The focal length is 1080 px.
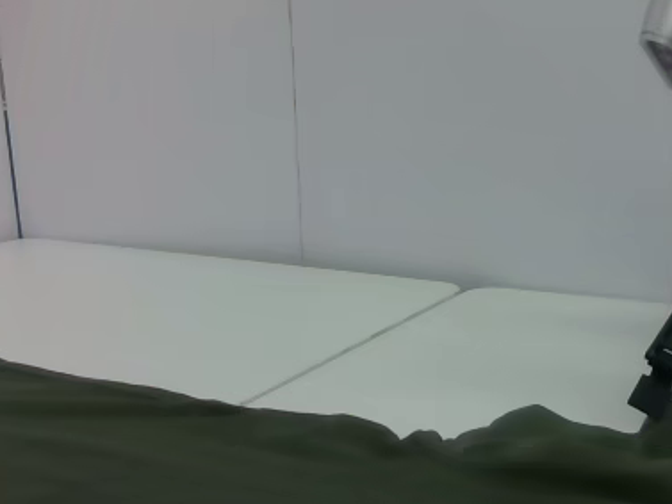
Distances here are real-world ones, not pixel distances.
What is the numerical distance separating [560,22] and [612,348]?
0.285 metres

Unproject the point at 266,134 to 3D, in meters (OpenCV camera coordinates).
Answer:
(-0.069, -0.117, 1.087)

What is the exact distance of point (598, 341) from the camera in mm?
825

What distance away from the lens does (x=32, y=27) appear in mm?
1200

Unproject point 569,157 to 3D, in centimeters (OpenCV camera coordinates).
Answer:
(20.0, -8.1, 93.8)

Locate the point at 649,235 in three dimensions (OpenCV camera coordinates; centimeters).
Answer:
(26.3, -1.3, 91.6)

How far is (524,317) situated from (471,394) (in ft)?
0.626

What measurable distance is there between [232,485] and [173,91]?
629 mm

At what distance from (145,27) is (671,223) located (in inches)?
22.17

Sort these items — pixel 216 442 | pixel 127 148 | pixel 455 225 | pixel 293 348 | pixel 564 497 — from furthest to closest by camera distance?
pixel 127 148, pixel 455 225, pixel 293 348, pixel 216 442, pixel 564 497

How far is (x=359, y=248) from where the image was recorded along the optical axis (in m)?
1.064

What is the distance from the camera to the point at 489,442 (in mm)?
615

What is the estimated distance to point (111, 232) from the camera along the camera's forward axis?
1212 millimetres

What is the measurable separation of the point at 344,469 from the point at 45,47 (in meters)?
0.760

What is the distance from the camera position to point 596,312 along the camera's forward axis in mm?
902

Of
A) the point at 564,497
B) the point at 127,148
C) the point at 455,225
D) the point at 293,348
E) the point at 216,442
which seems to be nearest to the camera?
the point at 564,497

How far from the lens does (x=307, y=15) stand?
3.400 feet

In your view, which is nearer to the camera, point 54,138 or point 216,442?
point 216,442

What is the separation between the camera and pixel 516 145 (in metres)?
0.959

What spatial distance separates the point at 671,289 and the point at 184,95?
522 millimetres

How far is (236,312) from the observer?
0.931 m

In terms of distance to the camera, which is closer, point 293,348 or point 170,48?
point 293,348
